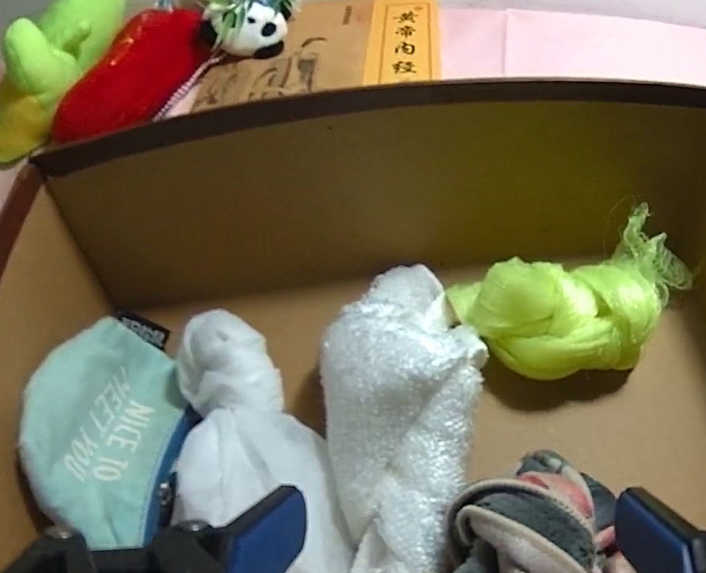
Depth estimate for the brown cardboard box at pixel (369, 166), please. A rough figure will do.
around 26 cm
Which is closest to the camera between the grey-pink cloth at pixel (539, 539) and the lime-green plush at pixel (38, 73)?
the grey-pink cloth
Of the two, the panda toy at pixel (246, 5) and pixel (61, 245), which one is farther back?
the panda toy at pixel (246, 5)
The book at pixel (352, 48) is it farther from camera than the mint cap at pixel (101, 428)? Return a boolean.
true
Where along the depth axis is the red plush at pixel (127, 73), counting from the camera? A rough figure will do.
around 40 cm
Distance of pixel (387, 343) from the lens? A rough figure will do.
around 20 cm
